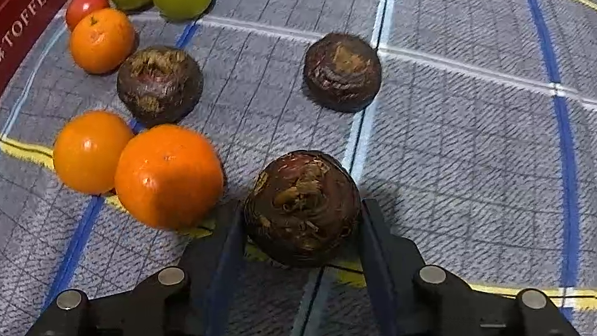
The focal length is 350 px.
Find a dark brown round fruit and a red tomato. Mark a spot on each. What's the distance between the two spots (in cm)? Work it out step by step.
Dark brown round fruit: pixel (301, 208), depth ≈ 10.0 cm
Red tomato: pixel (86, 6), depth ≈ 17.6 cm
Difference across the image ≈ 15.9 cm
Depth difference = 17.6 - 10.0 = 7.6 cm
Straight-line distance = √(difference across the image² + depth difference²) = √(15.9² + 7.6²) = 17.6 cm
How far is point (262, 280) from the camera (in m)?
0.119
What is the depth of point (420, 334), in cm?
6.1
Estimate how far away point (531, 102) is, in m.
0.152
